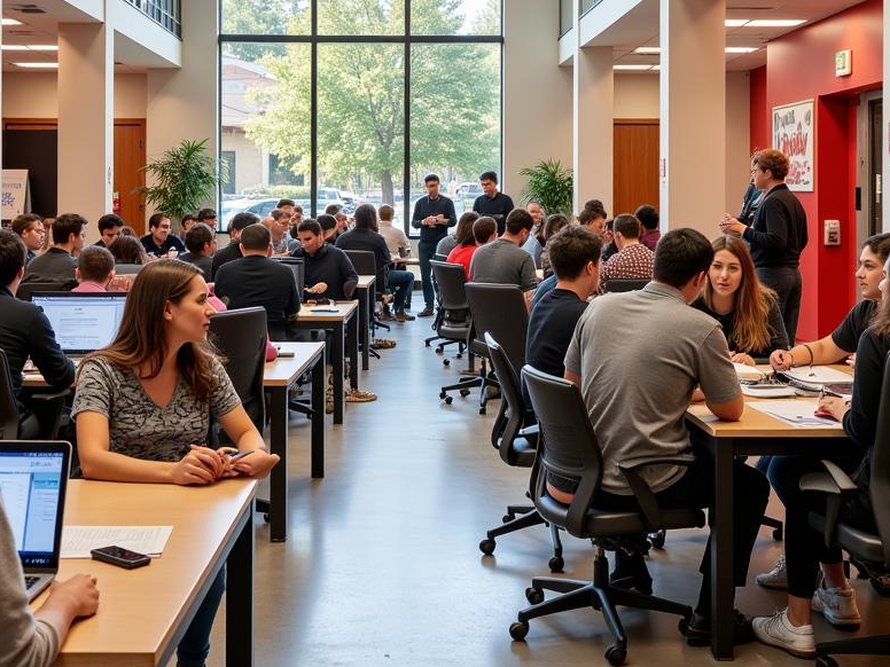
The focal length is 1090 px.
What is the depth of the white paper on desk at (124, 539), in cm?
230.7
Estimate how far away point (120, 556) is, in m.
2.17
